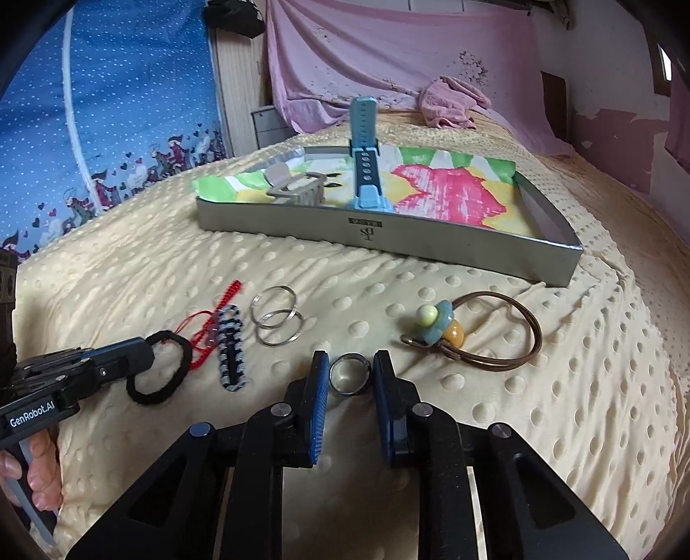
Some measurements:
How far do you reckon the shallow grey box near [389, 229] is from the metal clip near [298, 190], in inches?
3.9
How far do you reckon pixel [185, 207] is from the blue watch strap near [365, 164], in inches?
9.9
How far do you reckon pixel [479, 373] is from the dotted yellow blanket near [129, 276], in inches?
11.1
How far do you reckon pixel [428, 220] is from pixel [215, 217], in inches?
7.5
